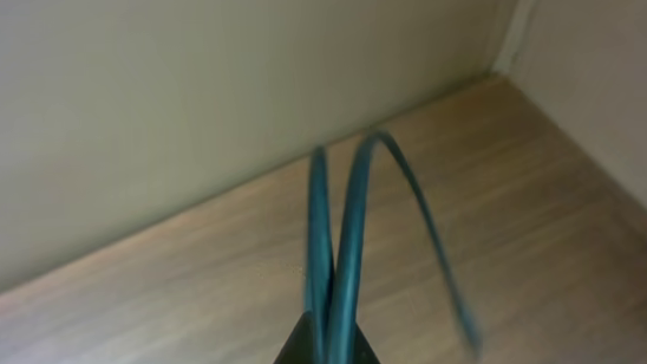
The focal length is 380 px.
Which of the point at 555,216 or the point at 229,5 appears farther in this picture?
the point at 555,216

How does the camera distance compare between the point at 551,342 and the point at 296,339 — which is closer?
the point at 296,339

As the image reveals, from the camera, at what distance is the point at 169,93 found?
430mm

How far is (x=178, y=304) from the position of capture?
0.503m

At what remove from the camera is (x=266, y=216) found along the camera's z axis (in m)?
0.557

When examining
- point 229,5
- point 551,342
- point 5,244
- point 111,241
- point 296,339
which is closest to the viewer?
point 296,339

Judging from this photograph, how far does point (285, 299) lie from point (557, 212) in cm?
38.2

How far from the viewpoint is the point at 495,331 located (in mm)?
440

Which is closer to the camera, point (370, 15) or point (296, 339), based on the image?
point (296, 339)

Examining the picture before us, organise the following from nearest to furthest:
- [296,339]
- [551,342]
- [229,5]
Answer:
[296,339] < [229,5] < [551,342]

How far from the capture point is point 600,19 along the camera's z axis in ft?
1.473

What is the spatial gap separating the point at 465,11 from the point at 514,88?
0.584 ft

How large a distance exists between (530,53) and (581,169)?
18.7 centimetres

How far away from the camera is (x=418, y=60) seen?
559 mm

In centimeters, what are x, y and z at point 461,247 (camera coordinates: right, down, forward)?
(18.1, 8.6, 49.8)

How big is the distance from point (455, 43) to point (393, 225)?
28.3 centimetres

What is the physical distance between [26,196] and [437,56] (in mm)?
572

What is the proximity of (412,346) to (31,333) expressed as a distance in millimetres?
497

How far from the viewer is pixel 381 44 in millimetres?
506

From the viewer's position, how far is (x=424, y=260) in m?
0.495

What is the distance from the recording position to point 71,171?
455 mm

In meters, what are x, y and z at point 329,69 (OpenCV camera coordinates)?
(0.009, -0.147, 0.502)

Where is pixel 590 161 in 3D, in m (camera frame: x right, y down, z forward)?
(0.384, -0.029, 0.541)
